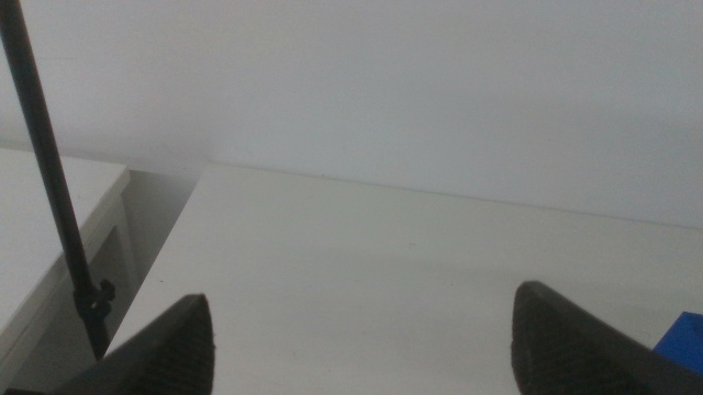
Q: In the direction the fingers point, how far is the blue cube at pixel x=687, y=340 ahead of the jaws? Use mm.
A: 215 mm
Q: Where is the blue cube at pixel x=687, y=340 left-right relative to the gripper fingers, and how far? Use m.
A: Right: 0.252 m
